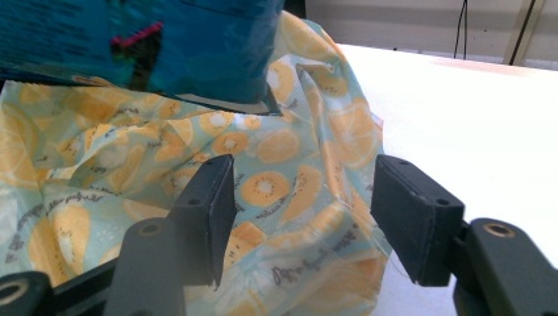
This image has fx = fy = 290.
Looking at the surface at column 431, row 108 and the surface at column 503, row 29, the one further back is the surface at column 503, row 29.
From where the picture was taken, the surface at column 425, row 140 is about 11.4 in away.
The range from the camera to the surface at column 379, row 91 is 14.9 in.
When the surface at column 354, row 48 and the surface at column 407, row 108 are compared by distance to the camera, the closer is the surface at column 407, row 108.
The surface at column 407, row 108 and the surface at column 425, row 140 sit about 2.5 in from each other.
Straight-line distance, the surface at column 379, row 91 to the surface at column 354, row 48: 6.7 in.
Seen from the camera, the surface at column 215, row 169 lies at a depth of 3.4 in.
